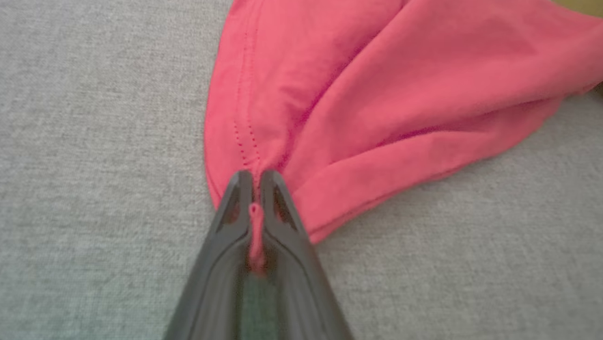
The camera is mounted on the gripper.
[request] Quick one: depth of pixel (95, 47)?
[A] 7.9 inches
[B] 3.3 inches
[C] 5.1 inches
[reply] [C] 5.1 inches
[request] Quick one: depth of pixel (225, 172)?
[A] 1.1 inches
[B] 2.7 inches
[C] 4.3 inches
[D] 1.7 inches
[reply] [C] 4.3 inches
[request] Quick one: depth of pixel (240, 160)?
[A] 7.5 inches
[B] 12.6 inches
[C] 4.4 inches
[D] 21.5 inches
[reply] [C] 4.4 inches
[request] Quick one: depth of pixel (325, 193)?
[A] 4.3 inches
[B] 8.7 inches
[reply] [A] 4.3 inches
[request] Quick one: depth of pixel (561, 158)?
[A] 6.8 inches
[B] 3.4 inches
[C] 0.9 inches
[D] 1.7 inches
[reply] [A] 6.8 inches
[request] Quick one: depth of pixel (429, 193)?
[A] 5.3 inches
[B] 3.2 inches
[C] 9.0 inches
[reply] [A] 5.3 inches
